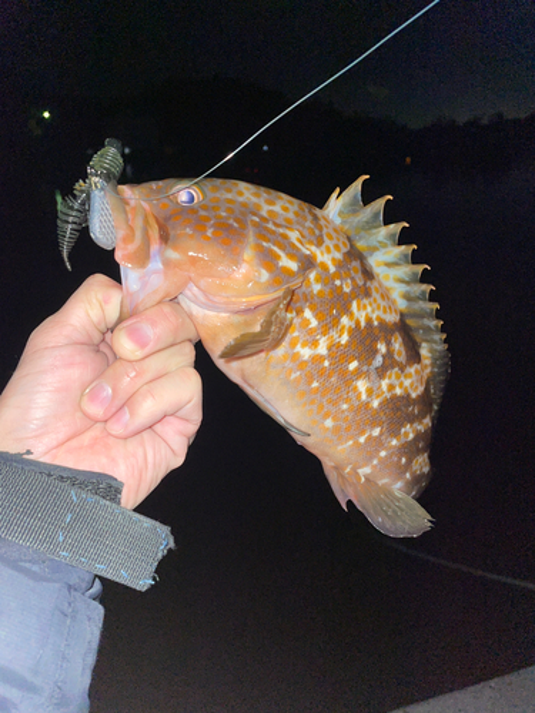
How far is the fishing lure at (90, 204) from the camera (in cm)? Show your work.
Edges: (115, 139), (69, 270)
Real span ~ 6.6 cm
Span in the image = sqrt((115 - 69)**2 + (270 - 139)**2) = 139 px
Focal length ~ 550 px
Distance from the camera = focal length * real span / span in the image = 550 * 6.6 / 139 = 26.1 cm
